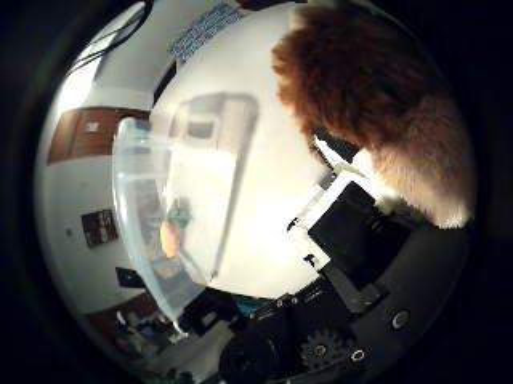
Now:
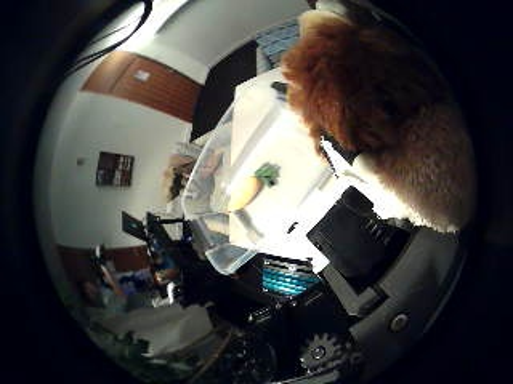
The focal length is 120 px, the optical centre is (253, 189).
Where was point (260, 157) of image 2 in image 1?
[169, 194]
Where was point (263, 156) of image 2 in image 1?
[171, 192]
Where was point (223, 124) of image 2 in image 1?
[115, 184]
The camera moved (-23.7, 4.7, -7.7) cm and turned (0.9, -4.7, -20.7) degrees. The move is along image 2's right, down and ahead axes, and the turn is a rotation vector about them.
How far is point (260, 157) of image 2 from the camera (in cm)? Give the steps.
In image 1: (169, 194)
Lens distortion: too large to triangulate
Estimated depth ≈ 41.0 cm
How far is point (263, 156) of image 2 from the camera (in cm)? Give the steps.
In image 1: (171, 192)
Lens distortion: too large to triangulate
Estimated depth ≈ 40.5 cm
